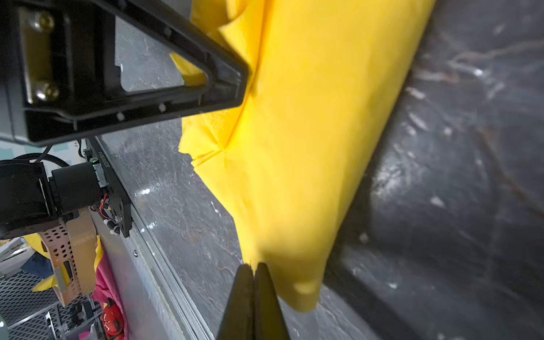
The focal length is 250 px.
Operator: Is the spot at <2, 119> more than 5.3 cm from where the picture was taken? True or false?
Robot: true
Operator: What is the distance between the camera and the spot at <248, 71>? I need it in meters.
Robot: 0.088 m
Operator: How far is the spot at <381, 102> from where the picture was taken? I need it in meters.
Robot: 0.063 m
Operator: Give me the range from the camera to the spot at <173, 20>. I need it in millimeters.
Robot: 76 mm
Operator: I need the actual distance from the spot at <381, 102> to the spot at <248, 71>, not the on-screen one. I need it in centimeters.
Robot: 4.8 cm
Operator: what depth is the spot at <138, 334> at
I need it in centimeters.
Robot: 49.1 cm
